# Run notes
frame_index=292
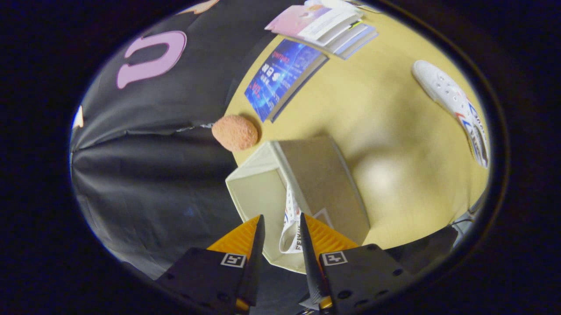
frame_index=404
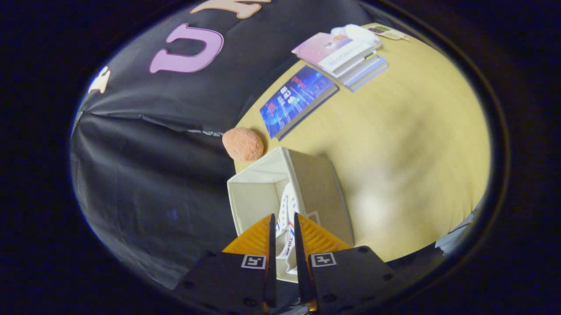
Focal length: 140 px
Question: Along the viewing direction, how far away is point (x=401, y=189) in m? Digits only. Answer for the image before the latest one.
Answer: 0.209

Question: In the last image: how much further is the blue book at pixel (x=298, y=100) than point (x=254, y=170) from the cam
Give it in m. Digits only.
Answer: 0.105

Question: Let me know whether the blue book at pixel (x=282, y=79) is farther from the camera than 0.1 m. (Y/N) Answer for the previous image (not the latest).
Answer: Y

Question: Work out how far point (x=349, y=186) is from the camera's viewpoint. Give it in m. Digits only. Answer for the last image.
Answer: 0.310

